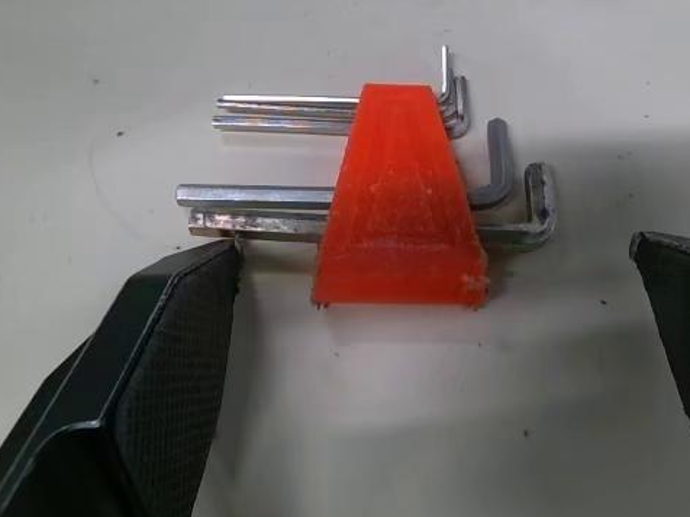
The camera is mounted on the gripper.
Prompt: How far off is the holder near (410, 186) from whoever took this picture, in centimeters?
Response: It's roughly 9.4 cm from the lens.

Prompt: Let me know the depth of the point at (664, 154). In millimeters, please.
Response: Approximately 111 mm.

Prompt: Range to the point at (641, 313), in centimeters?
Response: It's about 9.8 cm away.

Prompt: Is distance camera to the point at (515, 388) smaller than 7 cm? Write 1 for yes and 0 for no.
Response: 0

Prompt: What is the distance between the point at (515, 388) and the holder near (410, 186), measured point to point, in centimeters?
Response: Straight line: 3.8 cm.

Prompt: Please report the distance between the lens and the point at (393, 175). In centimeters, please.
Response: It's 9.5 cm away.

